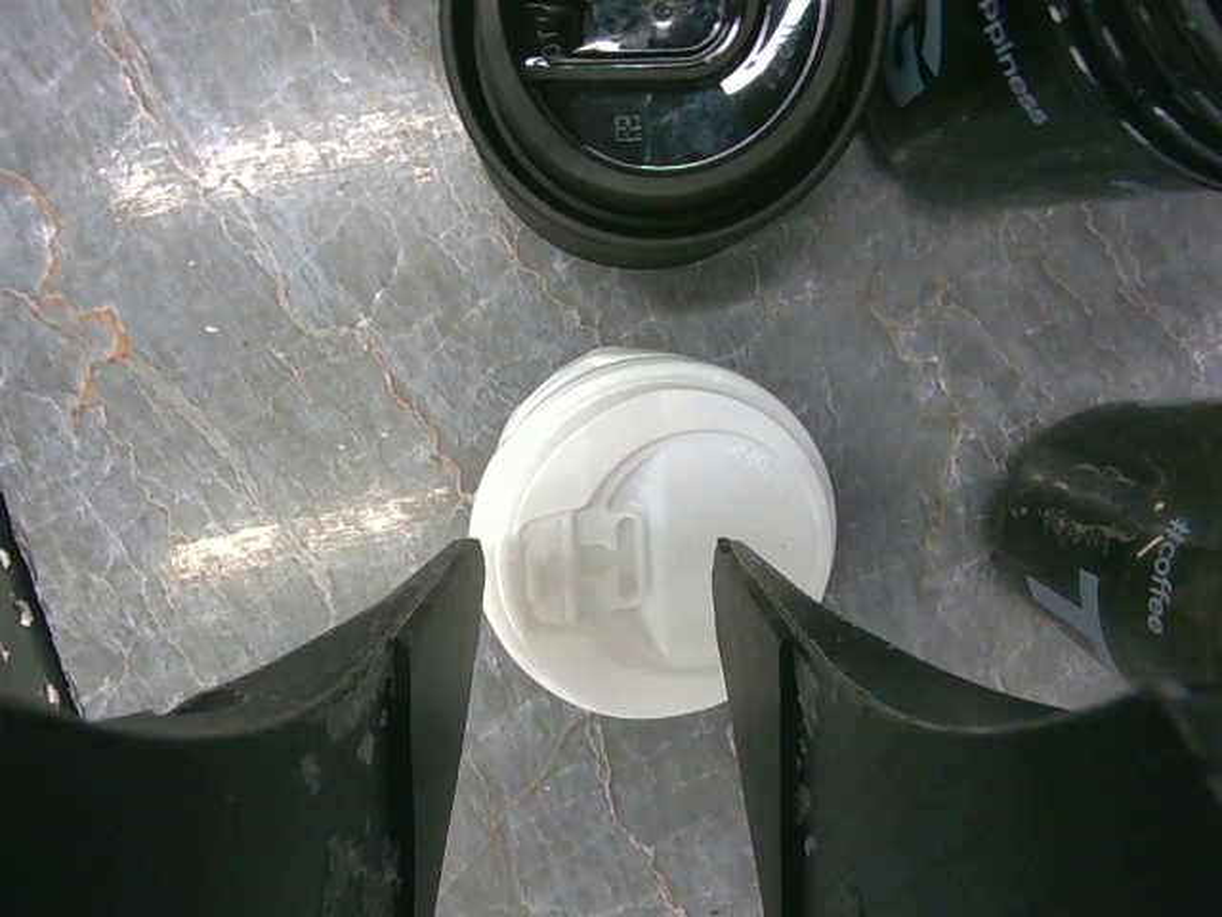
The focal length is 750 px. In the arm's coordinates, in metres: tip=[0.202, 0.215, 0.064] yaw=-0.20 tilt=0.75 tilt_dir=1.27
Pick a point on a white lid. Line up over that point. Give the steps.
White lid: at (625, 467)
Spot straight below the gripper: (587, 532)
Gap right in the picture ~ 0.009 m
Gap up in the picture ~ 0.015 m
Picture right, in the arm's axes = (cos(yaw), sin(yaw)) = (cos(-0.20), sin(-0.20)) = (0.980, -0.199)
Picture up, in the arm's axes = (-sin(yaw), cos(yaw)) = (0.199, 0.980)
Move = gap right * picture right + gap up * picture up = 0.009 * (0.980, -0.199) + 0.015 * (0.199, 0.980) = (0.012, 0.013) m
New position = tip + move = (0.202, 0.215) + (0.012, 0.013) = (0.214, 0.228) m
Length of the move = sqrt(0.012**2 + 0.013**2) = 0.018 m
Lined up to begin with (within 0.02 m)? 0.018 < 0.02, so yes
